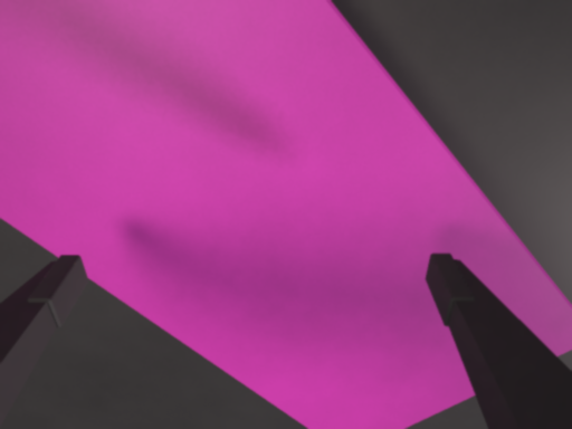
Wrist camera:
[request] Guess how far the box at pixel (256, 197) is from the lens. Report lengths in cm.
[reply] It's about 13.7 centimeters away.
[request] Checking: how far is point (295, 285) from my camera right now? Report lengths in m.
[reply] Roughly 0.155 meters.
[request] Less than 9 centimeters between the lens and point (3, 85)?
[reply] no
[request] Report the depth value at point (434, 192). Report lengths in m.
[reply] Around 0.134 meters.
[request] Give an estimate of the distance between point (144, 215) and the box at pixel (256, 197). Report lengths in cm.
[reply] About 3.8 centimeters, straight-line.
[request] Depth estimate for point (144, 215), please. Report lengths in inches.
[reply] Approximately 5.6 inches.
